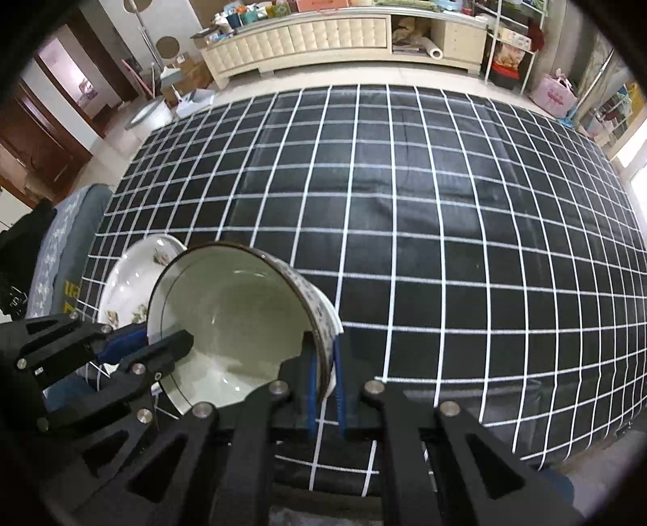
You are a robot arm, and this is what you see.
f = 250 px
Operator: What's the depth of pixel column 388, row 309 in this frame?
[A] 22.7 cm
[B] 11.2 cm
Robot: A
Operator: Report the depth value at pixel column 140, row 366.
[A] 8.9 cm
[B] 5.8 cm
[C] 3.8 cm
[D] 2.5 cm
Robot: A
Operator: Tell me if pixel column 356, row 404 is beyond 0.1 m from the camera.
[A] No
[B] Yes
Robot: A
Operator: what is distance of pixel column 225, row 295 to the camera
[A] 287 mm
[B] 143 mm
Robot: B
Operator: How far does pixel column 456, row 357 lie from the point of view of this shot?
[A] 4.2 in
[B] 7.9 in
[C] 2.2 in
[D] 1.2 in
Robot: B
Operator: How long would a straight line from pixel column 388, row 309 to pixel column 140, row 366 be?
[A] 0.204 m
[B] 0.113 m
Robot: A
